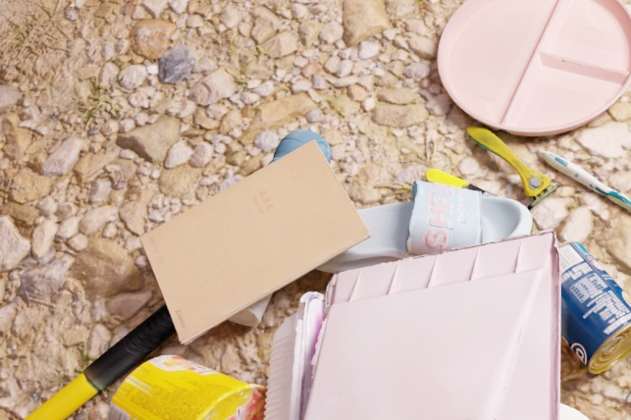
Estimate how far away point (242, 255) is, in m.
0.902
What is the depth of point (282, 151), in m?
0.921
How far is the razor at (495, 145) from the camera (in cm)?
97.8
